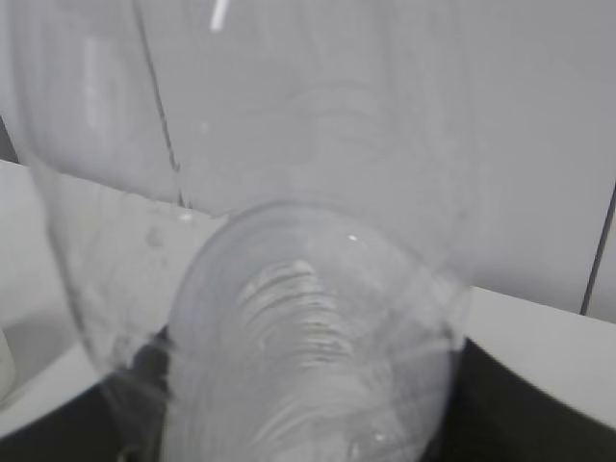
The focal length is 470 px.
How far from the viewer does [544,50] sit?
11.69 inches

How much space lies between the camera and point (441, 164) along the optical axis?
363 millimetres

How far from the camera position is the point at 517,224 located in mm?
360

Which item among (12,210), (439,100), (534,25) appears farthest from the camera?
(12,210)

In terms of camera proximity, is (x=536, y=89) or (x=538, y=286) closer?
(x=536, y=89)

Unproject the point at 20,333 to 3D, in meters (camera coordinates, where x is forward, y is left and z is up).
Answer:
(0.395, 0.240, -0.100)

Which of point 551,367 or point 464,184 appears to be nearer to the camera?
point 551,367

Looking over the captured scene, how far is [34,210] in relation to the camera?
0.59 meters

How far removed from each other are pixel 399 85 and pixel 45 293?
36.4 centimetres

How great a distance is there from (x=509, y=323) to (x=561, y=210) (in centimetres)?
9.0

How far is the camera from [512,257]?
1.230 ft

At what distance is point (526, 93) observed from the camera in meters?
0.31

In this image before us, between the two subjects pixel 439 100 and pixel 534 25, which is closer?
pixel 534 25

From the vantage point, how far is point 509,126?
329 millimetres

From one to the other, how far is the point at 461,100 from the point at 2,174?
0.67m

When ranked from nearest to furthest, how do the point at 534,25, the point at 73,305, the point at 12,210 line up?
the point at 534,25 → the point at 73,305 → the point at 12,210

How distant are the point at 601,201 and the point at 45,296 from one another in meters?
0.46

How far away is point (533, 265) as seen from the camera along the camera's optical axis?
1.207 feet

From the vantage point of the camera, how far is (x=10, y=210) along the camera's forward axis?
595 mm

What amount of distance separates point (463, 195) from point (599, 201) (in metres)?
0.09

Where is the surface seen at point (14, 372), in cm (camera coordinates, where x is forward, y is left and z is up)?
(35.7, 22.2, -12.0)

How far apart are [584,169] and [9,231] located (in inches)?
22.83

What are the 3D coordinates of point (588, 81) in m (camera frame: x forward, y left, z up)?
(0.292, -0.171, 0.081)
